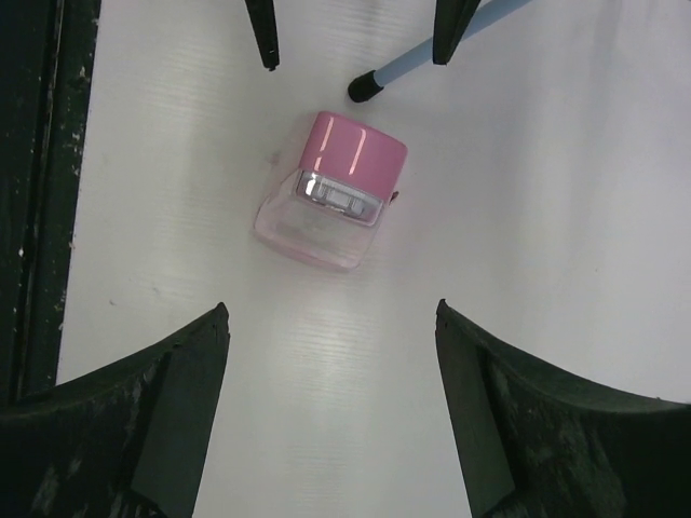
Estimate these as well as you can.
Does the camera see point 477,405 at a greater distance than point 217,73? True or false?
false

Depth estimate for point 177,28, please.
33.5 cm

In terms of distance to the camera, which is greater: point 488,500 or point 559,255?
point 559,255

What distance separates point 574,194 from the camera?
38.5 cm

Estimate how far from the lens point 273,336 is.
36.4 cm

